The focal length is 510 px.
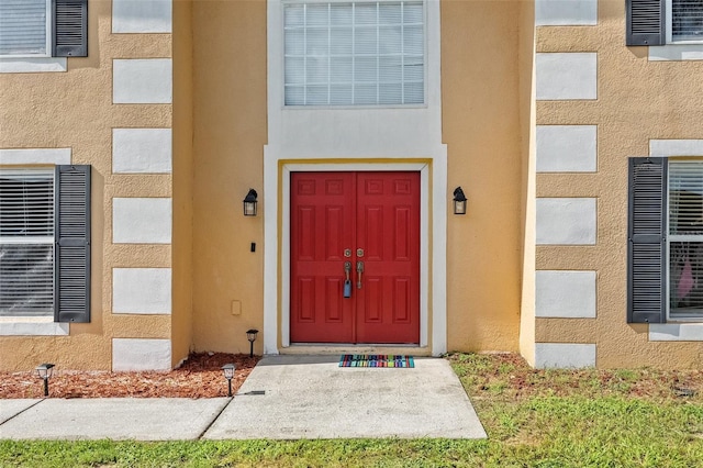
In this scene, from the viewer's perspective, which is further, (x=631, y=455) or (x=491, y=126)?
(x=491, y=126)

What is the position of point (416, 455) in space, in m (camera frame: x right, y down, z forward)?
(0.46, 1.57, 3.61)

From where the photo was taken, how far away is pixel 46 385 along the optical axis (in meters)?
4.96

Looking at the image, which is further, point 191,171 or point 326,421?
point 191,171

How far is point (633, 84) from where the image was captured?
548 centimetres

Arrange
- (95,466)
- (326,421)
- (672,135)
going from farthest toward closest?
(672,135) > (326,421) > (95,466)

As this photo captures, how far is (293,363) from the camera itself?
19.5 ft

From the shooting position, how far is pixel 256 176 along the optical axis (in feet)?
20.6

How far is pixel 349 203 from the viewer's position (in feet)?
20.8

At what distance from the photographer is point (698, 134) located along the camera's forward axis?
5.42 meters

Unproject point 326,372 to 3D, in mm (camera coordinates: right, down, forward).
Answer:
(-272, 1528, 5602)

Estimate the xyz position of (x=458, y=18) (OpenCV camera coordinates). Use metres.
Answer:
(1.30, -2.62, 6.18)

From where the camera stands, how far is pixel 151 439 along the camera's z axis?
154 inches

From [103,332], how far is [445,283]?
13.0 feet

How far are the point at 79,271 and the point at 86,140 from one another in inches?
58.1

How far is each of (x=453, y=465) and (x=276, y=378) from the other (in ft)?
8.17

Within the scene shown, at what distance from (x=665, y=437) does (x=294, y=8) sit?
588 centimetres

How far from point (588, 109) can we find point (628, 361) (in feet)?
9.07

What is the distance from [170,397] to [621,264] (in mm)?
4837

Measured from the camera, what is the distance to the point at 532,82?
5691 millimetres

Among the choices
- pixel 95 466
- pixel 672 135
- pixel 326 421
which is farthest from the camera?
pixel 672 135

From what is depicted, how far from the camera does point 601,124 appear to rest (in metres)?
5.52

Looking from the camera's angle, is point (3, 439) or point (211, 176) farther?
point (211, 176)
